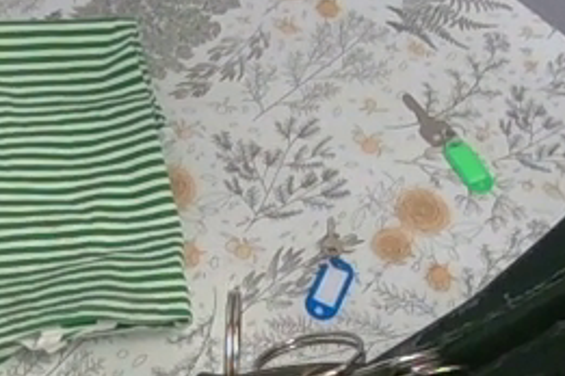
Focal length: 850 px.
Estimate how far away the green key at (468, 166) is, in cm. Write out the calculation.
Physical size ≈ 4.8 cm
Edges: (446, 144), (490, 188)
Size in pixels = √((490 - 446)² + (188 - 144)²) = 62 px
Distance = focal length · physical size / size in pixels = 850 · 4.8 / 62 = 65.8 cm
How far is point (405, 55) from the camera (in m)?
0.68
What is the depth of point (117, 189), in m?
0.57
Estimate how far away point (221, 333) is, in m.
0.54
